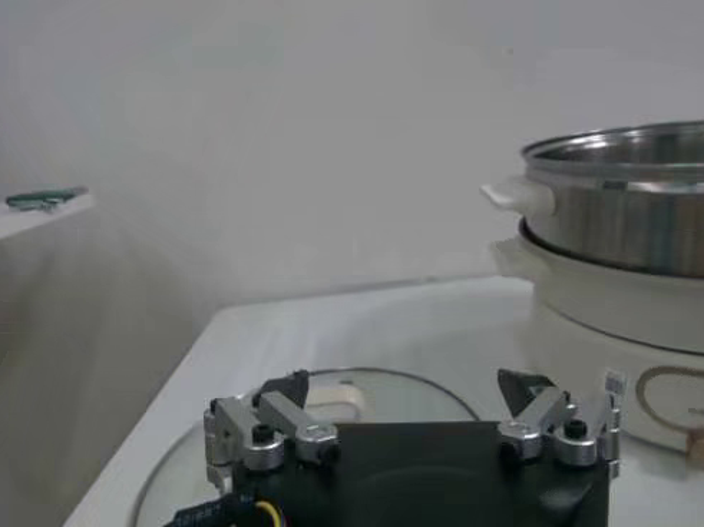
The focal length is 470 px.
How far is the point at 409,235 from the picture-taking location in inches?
28.14

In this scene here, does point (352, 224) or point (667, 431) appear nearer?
point (667, 431)

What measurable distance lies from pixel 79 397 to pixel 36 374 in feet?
0.25

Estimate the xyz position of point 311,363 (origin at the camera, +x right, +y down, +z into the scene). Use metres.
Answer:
(-0.046, 0.115, 0.548)

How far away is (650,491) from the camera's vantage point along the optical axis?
31.1cm

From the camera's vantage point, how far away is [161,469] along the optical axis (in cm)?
40.5

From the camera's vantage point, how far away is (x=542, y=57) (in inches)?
24.67

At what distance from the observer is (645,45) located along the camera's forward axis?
0.61 meters

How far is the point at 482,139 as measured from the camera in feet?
2.18

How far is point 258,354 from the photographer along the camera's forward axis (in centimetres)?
58.4

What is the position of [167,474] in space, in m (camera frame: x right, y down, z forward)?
(-0.154, 0.176, 0.398)

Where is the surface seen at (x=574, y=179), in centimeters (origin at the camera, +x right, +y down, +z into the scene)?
(15.8, -5.9, 32.5)

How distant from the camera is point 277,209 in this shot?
710 millimetres

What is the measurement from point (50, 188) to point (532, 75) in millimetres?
709

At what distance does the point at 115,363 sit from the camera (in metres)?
0.80

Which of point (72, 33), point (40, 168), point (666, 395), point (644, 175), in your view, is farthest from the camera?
point (40, 168)

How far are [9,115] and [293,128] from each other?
0.40m

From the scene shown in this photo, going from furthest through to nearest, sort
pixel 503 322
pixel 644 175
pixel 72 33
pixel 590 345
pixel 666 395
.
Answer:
pixel 72 33 > pixel 503 322 > pixel 590 345 > pixel 666 395 > pixel 644 175

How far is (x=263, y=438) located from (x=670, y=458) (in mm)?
327

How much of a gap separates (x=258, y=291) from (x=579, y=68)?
0.57 metres

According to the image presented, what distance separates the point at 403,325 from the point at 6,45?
25.46 inches

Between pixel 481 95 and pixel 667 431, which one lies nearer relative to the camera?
pixel 667 431
